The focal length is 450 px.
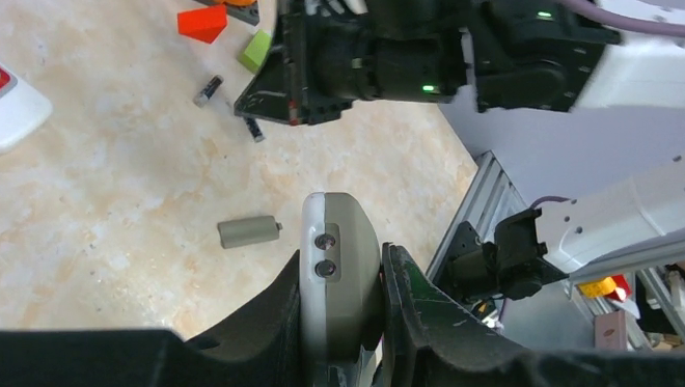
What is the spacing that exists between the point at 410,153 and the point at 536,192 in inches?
12.88

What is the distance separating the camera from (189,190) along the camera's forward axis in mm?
390

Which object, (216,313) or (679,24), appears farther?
(216,313)

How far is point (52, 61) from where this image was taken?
1.148ft

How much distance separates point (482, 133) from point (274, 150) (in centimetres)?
48.1

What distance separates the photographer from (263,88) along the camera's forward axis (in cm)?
39.9

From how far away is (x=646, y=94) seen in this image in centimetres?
29.3

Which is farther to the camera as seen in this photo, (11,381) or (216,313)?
(216,313)

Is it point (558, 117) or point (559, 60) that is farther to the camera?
point (558, 117)

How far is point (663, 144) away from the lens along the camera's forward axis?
686 millimetres

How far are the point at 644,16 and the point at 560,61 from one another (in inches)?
2.52

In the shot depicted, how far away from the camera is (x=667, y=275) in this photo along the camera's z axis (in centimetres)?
127.5

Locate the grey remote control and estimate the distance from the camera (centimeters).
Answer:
(333,222), 11.8 centimeters

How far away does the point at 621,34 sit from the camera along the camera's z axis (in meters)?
0.27

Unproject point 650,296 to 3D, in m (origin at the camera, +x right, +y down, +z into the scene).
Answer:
(0.882, 0.294, 1.248)

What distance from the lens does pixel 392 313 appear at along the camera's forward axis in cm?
10.4

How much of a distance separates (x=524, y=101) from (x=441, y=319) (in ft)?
0.78

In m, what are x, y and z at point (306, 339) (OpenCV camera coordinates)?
(-0.008, 0.034, 0.104)
